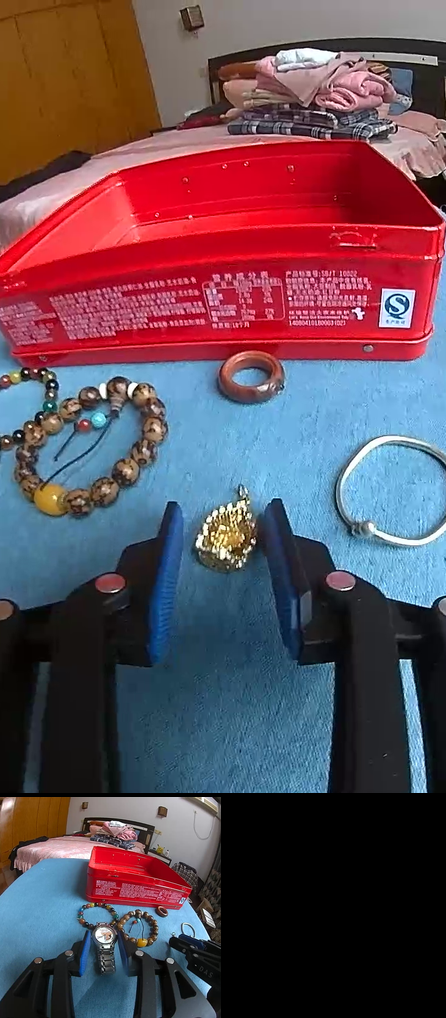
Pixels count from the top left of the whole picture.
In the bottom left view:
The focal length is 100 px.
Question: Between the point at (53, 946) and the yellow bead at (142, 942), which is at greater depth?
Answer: The yellow bead at (142, 942).

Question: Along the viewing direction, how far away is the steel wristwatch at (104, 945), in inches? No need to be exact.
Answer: 4 inches.

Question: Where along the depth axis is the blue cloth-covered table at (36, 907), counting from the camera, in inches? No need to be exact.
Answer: 6 inches.

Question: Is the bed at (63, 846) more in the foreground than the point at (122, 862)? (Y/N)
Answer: N.

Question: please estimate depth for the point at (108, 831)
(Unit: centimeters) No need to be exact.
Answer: 113 centimeters.

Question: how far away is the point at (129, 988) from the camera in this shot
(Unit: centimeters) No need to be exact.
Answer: 9 centimeters.

